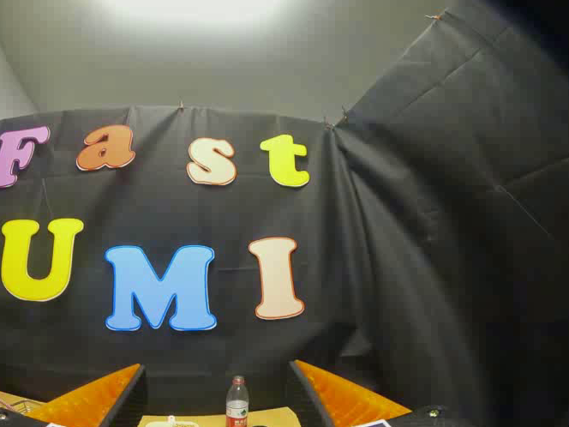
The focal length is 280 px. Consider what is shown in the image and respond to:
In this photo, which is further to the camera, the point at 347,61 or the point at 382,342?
the point at 347,61

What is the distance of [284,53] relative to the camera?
74.69 inches

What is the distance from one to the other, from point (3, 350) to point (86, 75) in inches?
97.39

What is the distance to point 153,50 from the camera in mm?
1677

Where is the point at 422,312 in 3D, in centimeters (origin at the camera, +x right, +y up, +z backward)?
(41.5, -29.1, -67.6)

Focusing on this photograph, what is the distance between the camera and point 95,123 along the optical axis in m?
0.824

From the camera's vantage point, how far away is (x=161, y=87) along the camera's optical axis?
6.809 ft

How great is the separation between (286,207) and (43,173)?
0.888m

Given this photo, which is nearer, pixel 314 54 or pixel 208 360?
pixel 208 360

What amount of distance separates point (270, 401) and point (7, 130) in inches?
63.15

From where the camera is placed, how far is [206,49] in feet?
5.837

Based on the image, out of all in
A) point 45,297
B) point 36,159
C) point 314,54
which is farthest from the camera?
point 314,54

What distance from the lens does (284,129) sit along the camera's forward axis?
42.40 inches

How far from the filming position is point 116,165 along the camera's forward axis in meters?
0.789

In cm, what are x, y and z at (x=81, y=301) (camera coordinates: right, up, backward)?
(-59.0, -28.4, -60.8)

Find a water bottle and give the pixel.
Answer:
(236, 407)

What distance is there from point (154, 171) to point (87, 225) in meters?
0.299

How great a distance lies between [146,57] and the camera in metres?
1.720
